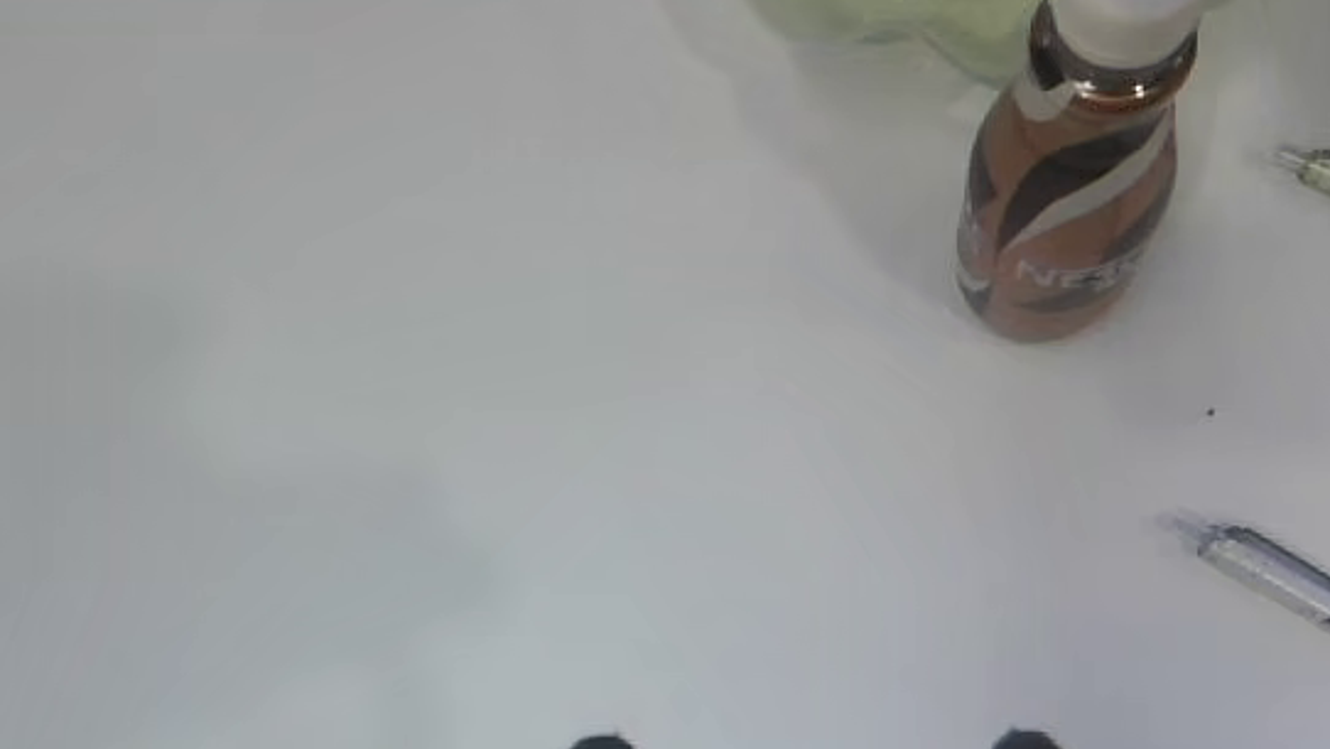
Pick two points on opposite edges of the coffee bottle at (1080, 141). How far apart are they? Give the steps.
Physical size ≈ 4.9 cm
Opposite edges: (982, 123), (1173, 158)
Size in pixels = √((1173 − 982)² + (158 − 123)²) = 194 px
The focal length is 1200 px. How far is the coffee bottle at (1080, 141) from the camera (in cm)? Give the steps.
Depth = focal length × physical size / size in pixels = 1200 × 4.9 / 194 = 30.3 cm
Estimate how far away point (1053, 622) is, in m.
0.384
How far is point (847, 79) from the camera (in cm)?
42.7
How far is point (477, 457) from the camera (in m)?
0.408
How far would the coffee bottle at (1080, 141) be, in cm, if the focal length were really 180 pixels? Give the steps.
Depth = focal length × physical size / size in pixels = 180 × 4.9 / 194 = 4.5 cm
